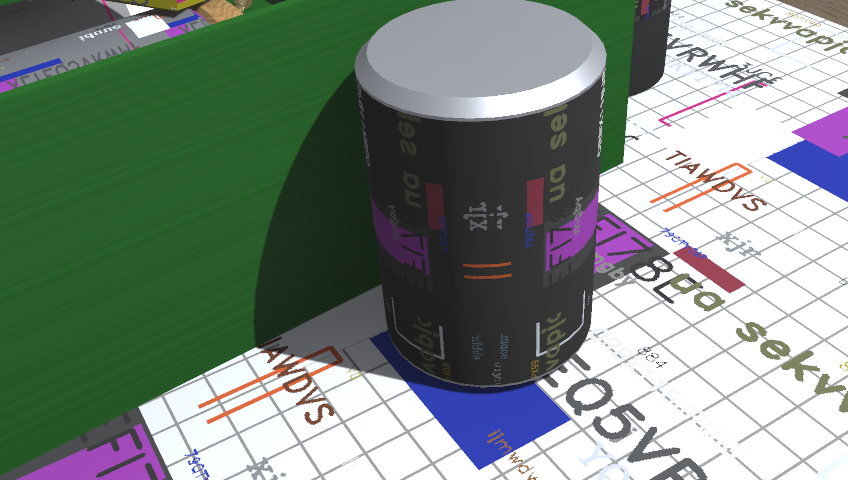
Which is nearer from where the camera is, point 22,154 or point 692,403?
point 22,154

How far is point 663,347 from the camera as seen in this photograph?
315 mm

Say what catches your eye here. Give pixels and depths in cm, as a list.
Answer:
- can (484, 184): 25.1 cm

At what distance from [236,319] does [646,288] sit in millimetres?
151

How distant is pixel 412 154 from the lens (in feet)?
0.829

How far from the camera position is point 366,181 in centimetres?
32.3

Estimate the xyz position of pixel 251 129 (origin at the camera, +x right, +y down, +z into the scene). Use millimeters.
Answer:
(-54, -35, 285)

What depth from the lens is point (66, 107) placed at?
0.809 feet

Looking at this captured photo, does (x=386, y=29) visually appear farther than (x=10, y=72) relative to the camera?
No

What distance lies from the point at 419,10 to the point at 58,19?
227 millimetres

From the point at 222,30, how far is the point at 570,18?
4.08 inches

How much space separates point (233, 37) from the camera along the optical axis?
0.873 feet

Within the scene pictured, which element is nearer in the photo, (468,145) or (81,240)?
(468,145)

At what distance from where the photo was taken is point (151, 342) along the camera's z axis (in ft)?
0.987

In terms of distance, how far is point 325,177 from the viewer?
31.1 cm

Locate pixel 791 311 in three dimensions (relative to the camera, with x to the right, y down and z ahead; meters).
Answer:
(0.132, 0.026, 0.325)

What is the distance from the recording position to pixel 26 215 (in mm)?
254

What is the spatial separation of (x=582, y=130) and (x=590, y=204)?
31 millimetres
